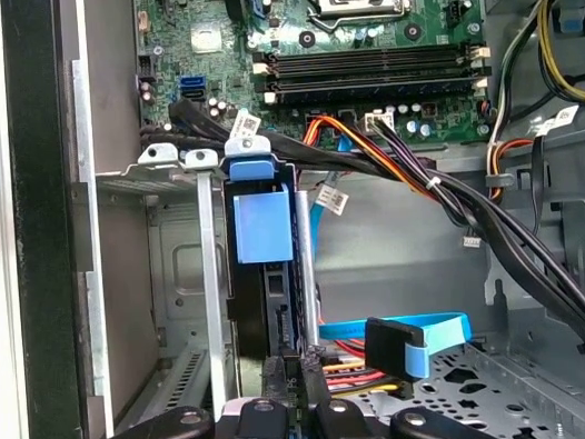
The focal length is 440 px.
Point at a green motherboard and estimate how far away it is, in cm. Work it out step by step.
Location: (188, 33)
Opposite edges: (137, 38), (483, 38)
Size in the image = 483 - 137 = 346 px
Real size ≈ 24.4 cm
Depth = focal length * real size / size in the image = 440 * 24.4 / 346 = 31.0 cm
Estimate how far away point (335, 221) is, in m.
0.325
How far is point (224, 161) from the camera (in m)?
0.169
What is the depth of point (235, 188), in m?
0.170
